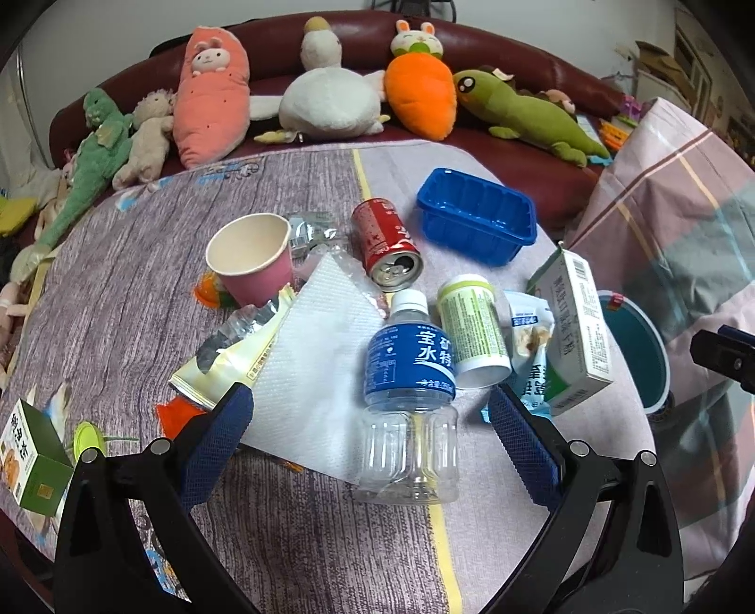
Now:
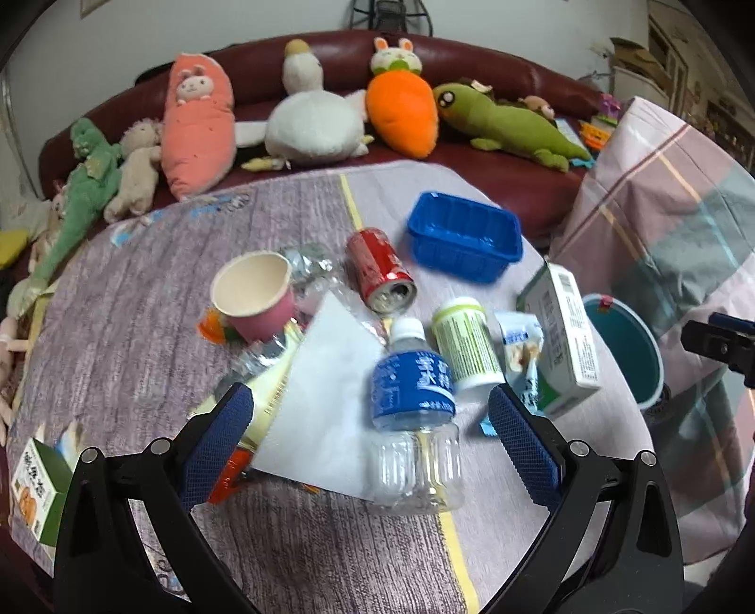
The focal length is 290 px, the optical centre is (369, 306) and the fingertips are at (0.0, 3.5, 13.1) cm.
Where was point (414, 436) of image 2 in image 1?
[409, 417]
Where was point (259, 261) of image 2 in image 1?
[257, 221]
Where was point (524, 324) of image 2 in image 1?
[534, 307]
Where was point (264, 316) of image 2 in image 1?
[257, 276]
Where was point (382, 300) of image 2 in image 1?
[385, 272]
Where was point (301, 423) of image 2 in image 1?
[287, 393]
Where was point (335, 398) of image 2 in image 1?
[326, 369]
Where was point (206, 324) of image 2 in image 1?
[201, 288]
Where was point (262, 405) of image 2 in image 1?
[245, 372]
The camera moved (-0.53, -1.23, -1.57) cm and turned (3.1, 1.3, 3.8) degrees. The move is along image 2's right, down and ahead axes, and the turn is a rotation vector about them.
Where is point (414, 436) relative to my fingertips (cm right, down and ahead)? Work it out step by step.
In image 1: (409, 417)
Lens distortion: small
With the camera's turn undone = (409, 417) rotated by (-3.1, -1.3, -3.8) degrees = (411, 432)
Shift in y = 432 − 436 = -4 px, too small to triangulate
Depth by eye ≈ 17.1 cm
Right of the camera ≈ 2.9 cm
Down from the camera ≈ 8.2 cm
From the fingertips = (right, down, depth) − fingertips = (2.9, 8.2, 17.1) − (0.0, 3.5, 13.1) = (2.9, 4.7, 4.0) cm
Between the fingers? no
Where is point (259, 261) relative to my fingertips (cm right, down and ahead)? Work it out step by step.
In image 1: (257, 221)
Lens distortion: too large to triangulate
Depth by eye ≈ 24.6 cm
Right of the camera ≈ -9.9 cm
Down from the camera ≈ -4.1 cm
From the fingertips = (right, down, depth) − fingertips = (-9.9, -4.1, 24.6) − (0.0, 3.5, 13.1) = (-9.9, -7.6, 11.5) cm
Between the fingers? no
